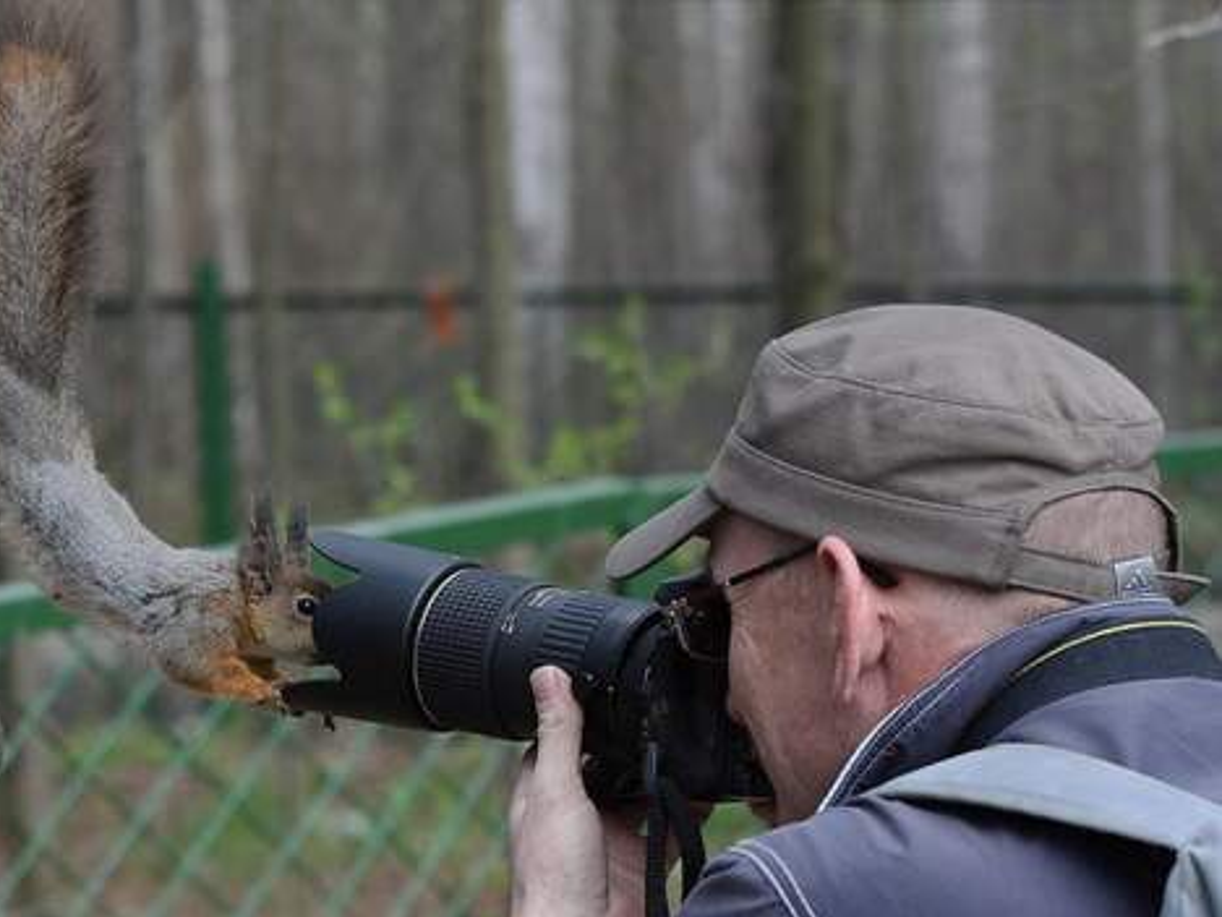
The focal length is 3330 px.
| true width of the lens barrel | 0.08 m. |
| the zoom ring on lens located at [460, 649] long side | 0.08 m. |
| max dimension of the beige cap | 0.24 m. |
